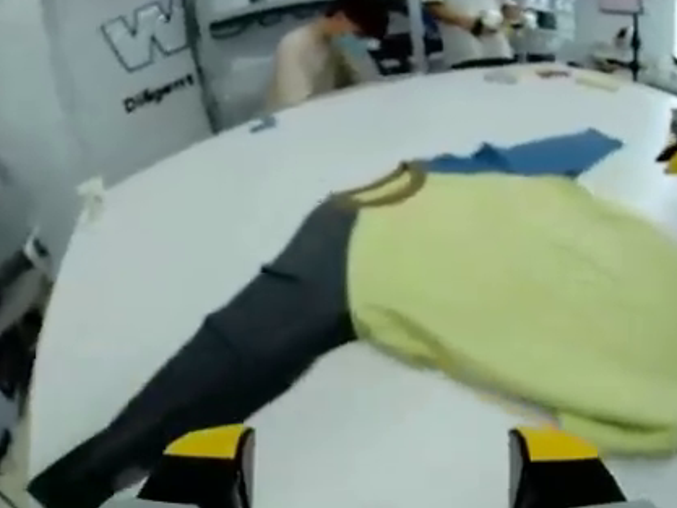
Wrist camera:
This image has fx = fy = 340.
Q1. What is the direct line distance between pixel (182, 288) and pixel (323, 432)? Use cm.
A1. 29.0 centimetres

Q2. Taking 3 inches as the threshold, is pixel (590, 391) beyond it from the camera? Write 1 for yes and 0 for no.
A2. 1

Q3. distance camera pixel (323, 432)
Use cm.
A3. 22.3 centimetres

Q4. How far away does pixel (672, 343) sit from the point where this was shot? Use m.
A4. 0.185 metres

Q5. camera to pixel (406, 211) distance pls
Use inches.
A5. 17.1 inches

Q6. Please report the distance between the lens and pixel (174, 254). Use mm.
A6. 507 millimetres

